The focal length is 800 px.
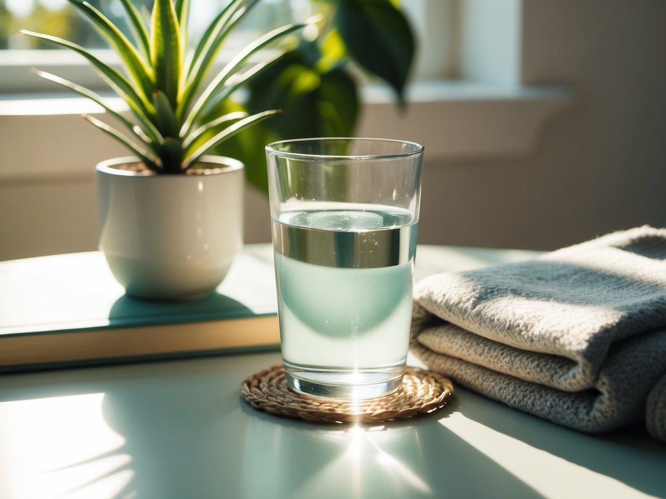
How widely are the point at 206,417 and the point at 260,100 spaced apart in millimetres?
851

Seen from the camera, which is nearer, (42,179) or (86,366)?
(86,366)

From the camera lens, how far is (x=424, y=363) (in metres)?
0.56

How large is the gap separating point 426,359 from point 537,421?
0.10 metres

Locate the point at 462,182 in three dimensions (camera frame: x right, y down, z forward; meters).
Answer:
(0.27, -0.14, 1.64)

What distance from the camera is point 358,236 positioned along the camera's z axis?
467mm

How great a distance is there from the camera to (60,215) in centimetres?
138

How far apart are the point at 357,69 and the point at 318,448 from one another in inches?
53.1

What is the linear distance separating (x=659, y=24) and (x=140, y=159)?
1.38m

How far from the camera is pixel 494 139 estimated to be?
1.58m

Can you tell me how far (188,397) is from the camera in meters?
0.52

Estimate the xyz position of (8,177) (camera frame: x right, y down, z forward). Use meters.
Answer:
(-0.52, -0.12, 1.29)

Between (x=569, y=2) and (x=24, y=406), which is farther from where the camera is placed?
(x=569, y=2)

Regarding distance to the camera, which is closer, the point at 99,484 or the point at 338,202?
the point at 99,484

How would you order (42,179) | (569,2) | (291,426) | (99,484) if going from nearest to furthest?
1. (99,484)
2. (291,426)
3. (42,179)
4. (569,2)

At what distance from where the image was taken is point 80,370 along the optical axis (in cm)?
57

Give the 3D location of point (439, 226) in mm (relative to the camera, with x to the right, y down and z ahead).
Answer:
(220, -48, 1653)

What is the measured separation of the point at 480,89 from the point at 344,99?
492mm

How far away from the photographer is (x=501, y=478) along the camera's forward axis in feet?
1.33

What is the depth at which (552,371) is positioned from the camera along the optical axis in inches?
17.9

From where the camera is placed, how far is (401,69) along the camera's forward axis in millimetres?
1214

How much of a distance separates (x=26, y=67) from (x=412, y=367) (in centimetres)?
119

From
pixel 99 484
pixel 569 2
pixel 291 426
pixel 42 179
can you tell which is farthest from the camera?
pixel 569 2
